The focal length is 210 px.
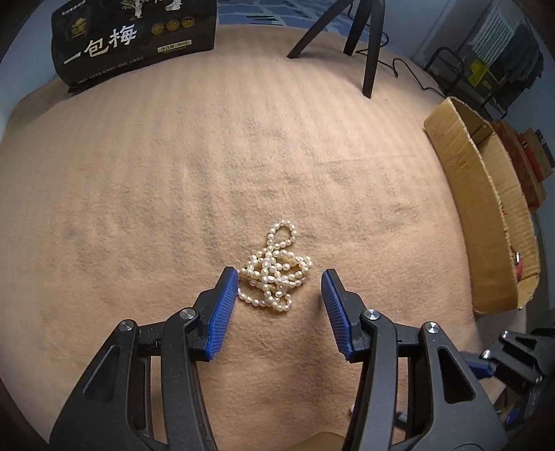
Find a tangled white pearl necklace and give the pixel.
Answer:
[276, 272]

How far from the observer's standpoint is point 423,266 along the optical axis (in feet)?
0.475

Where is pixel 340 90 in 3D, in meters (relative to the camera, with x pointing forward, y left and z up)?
(0.213, -0.077, 0.161)

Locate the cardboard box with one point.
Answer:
(461, 194)

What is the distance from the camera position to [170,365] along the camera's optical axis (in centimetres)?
4.9

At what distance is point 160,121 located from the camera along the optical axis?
16.0cm

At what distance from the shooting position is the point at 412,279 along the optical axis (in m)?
0.140

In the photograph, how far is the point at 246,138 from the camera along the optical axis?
168mm

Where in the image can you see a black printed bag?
(132, 38)

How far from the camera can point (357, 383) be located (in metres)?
0.109

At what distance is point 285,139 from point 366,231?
104 millimetres

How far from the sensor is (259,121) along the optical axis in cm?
17.9

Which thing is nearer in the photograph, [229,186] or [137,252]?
[137,252]

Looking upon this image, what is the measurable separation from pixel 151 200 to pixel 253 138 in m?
0.097

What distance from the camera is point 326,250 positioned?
14.3cm

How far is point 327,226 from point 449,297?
0.466 ft

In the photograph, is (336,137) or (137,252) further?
(336,137)

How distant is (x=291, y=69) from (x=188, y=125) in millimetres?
154

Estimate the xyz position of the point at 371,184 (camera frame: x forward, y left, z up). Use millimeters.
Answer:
(166, -81, 33)
